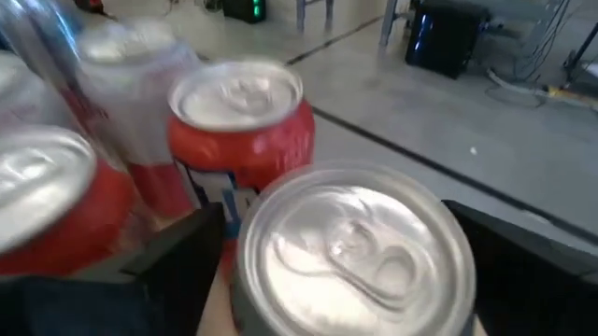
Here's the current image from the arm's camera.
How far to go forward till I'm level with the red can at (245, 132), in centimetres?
roughly 1.6 centimetres
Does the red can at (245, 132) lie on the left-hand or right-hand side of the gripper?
left
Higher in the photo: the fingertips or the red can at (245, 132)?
the red can at (245, 132)
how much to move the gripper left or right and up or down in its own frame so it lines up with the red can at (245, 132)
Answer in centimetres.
left by 3.1 centimetres / up by 2.9 centimetres
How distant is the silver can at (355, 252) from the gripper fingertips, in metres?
roughly 0.030 metres
